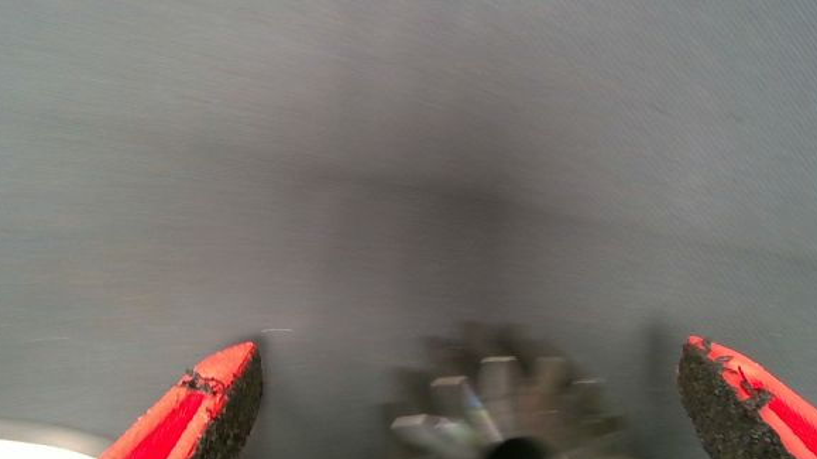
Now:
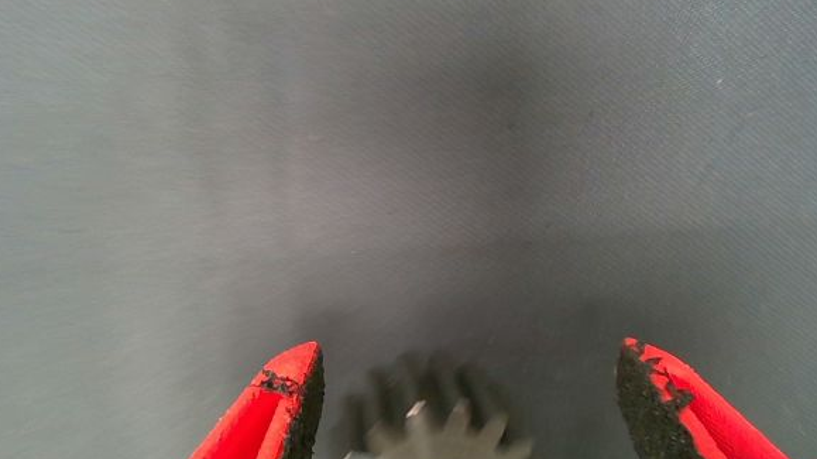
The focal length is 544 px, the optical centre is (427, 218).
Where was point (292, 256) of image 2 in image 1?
[395, 188]
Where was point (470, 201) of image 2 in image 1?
[572, 176]
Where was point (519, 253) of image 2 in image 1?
[607, 239]
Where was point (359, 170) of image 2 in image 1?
[479, 120]
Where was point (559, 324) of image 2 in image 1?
[630, 322]
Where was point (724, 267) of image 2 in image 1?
[788, 301]
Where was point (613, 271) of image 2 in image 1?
[688, 280]
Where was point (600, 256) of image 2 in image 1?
[679, 261]
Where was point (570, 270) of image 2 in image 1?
[650, 269]
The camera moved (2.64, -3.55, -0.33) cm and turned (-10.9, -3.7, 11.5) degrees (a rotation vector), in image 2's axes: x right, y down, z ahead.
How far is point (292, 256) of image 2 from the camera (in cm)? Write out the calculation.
Match in image 1: (395, 188)
Lens distortion: small
With the camera's turn undone = (395, 188) rotated by (10.9, 3.7, -11.5) degrees = (414, 86)
Parallax in y = 86 - 256 = -170 px
Pixels from centre = 86 - 218 = -132 px
Depth = (focal length × move down - pixels from centre × move ahead) / parallax = (544 × (-3.55) - (-132) × (-0.33)) / (-170) = (-1931.2 - 43.56) / (-170) = -1974.76 / (-170) = 11.6 cm
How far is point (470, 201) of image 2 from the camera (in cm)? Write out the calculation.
Match in image 1: (572, 176)
Lens distortion: small
With the camera's turn undone = (572, 176) rotated by (10.9, 3.7, -11.5) degrees = (594, 34)
Parallax in y = 34 - 201 = -167 px
Pixels from centre = 34 - 218 = -184 px
Depth = (focal length × move down - pixels from centre × move ahead) / parallax = (544 × (-3.55) - (-184) × (-0.33)) / (-167) = (-1931.2 - 60.72) / (-167) = -1991.92 / (-167) = 11.9 cm
